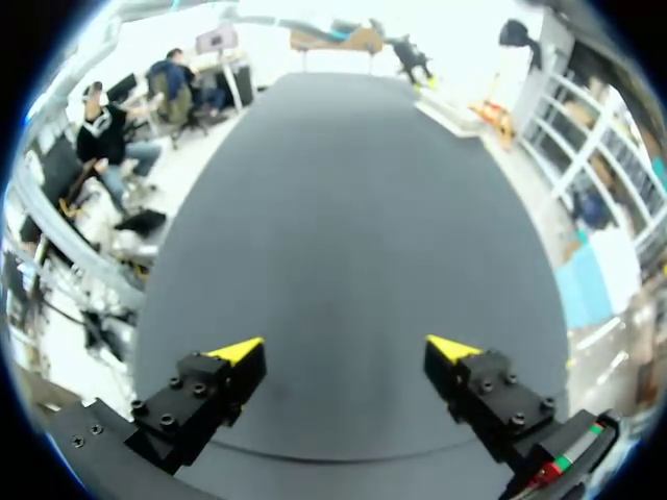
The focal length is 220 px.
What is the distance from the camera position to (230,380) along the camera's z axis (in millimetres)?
72

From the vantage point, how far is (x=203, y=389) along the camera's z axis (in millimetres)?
55

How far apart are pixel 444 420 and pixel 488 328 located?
12.9 centimetres

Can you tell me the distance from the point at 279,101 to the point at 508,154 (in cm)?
289.9

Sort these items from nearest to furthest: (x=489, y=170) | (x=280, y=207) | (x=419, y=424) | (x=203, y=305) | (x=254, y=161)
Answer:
(x=419, y=424) < (x=203, y=305) < (x=280, y=207) < (x=254, y=161) < (x=489, y=170)

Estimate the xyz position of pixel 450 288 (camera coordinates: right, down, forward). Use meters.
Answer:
(0.137, 0.036, 0.261)

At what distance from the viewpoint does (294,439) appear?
16.6 centimetres

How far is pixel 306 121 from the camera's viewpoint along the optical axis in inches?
17.17

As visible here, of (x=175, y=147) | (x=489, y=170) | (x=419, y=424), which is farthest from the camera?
(x=175, y=147)

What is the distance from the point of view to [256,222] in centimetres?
28.6

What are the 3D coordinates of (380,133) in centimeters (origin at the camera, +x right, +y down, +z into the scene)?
(8.1, -27.5, 42.6)

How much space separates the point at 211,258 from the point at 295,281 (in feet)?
0.399

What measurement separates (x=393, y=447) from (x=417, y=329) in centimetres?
13.8

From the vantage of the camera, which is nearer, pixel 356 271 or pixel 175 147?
pixel 356 271

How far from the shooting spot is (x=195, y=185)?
1.051ft

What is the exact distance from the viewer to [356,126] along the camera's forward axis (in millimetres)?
435

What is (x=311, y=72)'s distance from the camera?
70.6cm

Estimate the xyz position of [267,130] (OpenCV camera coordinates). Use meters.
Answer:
(-0.170, -0.285, 0.411)

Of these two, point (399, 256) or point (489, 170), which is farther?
point (489, 170)

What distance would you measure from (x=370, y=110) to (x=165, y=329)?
63.4cm

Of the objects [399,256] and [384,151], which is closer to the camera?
[399,256]

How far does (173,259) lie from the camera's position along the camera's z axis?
0.249 meters

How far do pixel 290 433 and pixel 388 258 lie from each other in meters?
0.233
